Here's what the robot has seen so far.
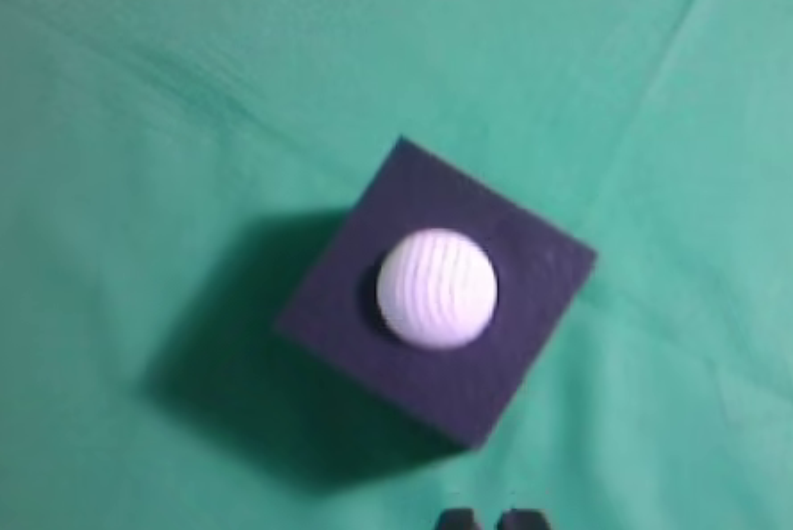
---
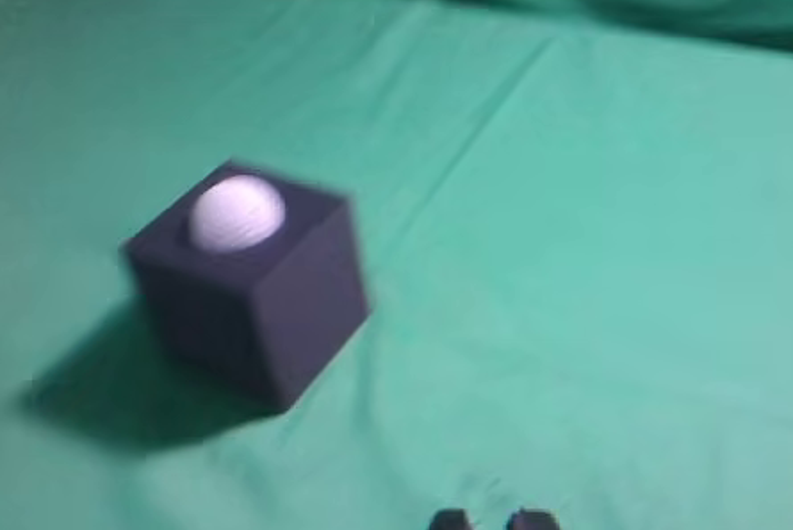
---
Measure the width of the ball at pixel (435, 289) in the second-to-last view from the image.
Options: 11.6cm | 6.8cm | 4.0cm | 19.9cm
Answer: 4.0cm
